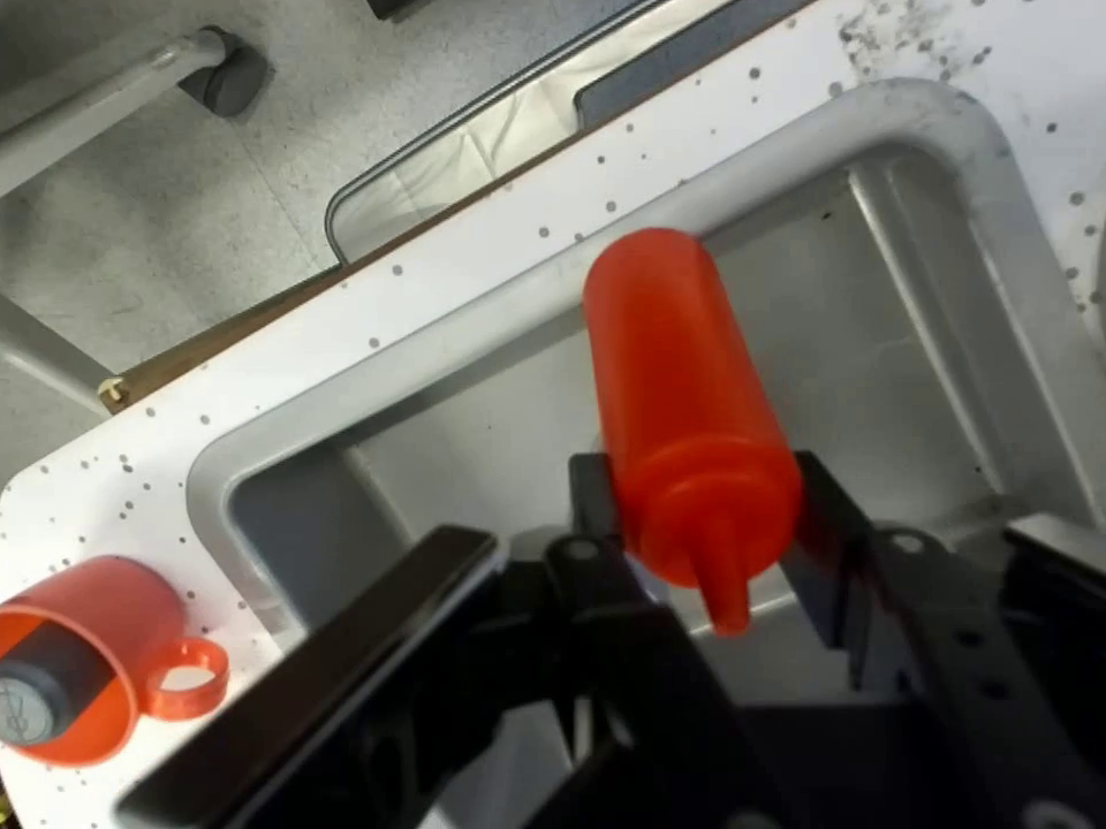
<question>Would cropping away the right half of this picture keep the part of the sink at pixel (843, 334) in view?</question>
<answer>no</answer>
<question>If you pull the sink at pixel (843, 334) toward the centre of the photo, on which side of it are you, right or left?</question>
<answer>left</answer>
